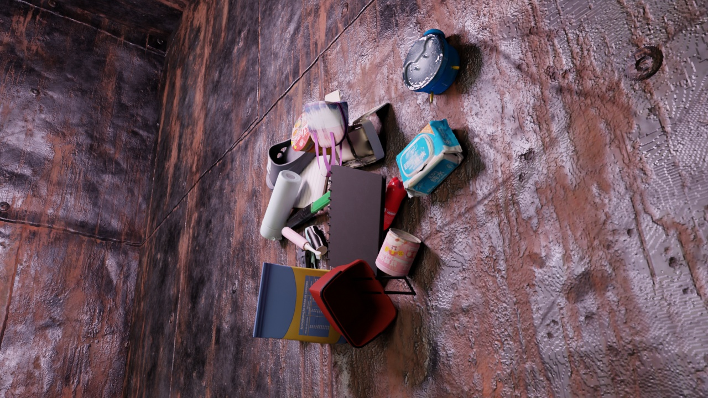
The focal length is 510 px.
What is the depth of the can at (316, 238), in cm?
126.5
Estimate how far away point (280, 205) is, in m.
1.38
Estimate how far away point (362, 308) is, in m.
0.90
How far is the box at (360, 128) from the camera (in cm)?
117.8
